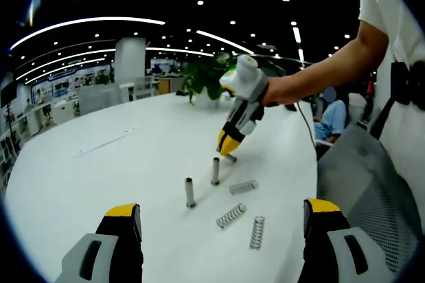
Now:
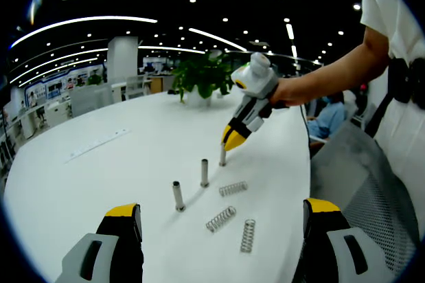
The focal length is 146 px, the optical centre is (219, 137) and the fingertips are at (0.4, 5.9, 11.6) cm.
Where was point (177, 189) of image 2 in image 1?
[189, 185]
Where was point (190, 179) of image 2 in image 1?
[200, 177]
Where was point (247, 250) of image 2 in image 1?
[256, 247]
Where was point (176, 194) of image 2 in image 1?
[187, 191]
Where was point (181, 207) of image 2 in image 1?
[192, 204]
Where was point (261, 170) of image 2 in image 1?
[271, 169]
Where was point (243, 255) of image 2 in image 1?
[252, 252]
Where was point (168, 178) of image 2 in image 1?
[178, 176]
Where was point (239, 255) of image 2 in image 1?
[248, 251]
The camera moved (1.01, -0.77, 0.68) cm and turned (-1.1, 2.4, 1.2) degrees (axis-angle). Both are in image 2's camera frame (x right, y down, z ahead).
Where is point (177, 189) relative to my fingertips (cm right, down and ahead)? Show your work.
Same point in image 1: (189, 185)
Lens distortion: small
Without the rotation = (189, 185) rotated by (1.1, -2.4, -1.2) degrees = (184, 183)
Shift in x = 184 - 177 = 7 px, too small to triangulate
Depth by eye: about 19.1 cm
Right of the camera: about -5.9 cm
Down from the camera: about 7.3 cm
Offset = (right, down, depth) - fingertips = (-5.9, 7.3, 19.1) - (0.4, 5.9, 11.6) = (-6.3, 1.4, 7.5) cm
If I closed now, would that point be between the fingertips? no
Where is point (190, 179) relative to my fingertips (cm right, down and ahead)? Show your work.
Same point in image 1: (200, 177)
Lens distortion: small
Without the rotation = (200, 177) rotated by (1.1, -2.4, -1.2) degrees = (195, 175)
Shift in x = 195 - 190 = 5 px, too small to triangulate
Depth by eye: about 28.7 cm
Right of the camera: about -6.0 cm
Down from the camera: about 8.7 cm
Offset = (right, down, depth) - fingertips = (-6.0, 8.7, 28.7) - (0.4, 5.9, 11.6) = (-6.4, 2.8, 17.1) cm
If I closed now, would that point be between the fingertips? no
